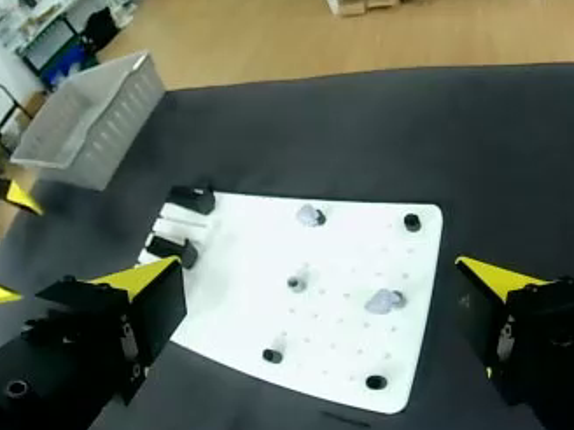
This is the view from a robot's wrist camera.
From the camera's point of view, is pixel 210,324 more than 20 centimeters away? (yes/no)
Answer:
Yes.
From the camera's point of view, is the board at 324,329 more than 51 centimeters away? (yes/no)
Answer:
No.
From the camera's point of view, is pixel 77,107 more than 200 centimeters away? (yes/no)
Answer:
No.
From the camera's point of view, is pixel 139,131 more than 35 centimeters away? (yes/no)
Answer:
Yes.
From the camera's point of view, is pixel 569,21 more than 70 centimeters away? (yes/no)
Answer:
Yes.
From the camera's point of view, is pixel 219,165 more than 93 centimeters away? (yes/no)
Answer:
No.
